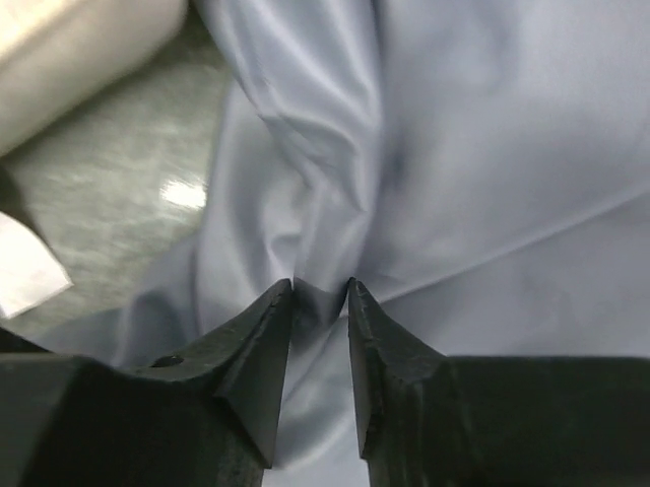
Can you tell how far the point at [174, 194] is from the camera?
I'd say 7.3 inches.
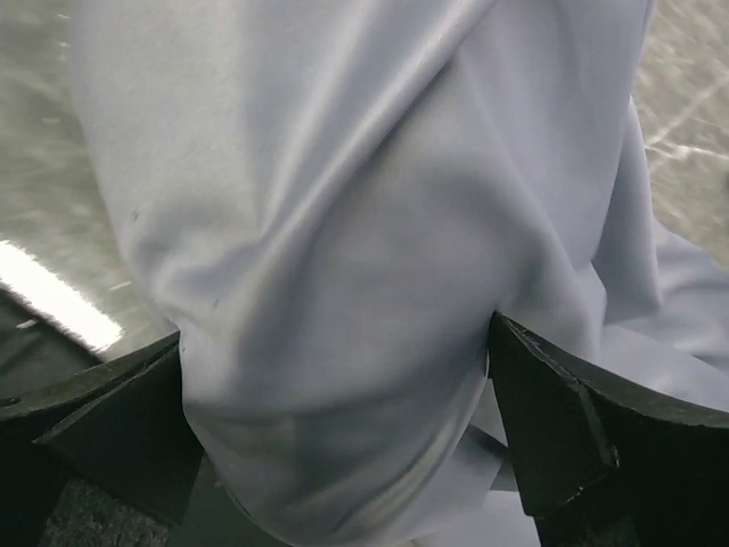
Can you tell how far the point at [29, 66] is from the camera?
I'd say 9.6 inches.
